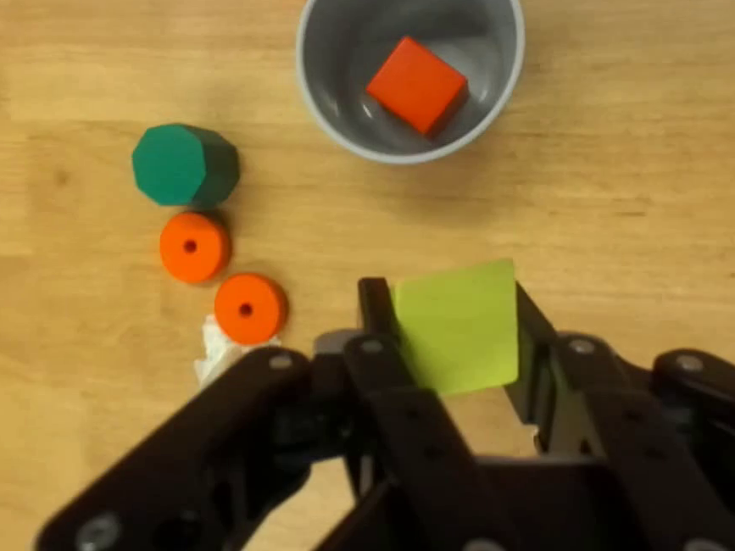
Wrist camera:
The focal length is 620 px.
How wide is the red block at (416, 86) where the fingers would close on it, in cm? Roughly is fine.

4

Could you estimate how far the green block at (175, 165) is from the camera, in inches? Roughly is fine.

11

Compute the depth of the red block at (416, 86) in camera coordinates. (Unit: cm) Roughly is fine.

26

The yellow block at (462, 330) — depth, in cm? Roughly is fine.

14

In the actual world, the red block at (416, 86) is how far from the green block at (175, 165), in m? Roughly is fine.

0.11

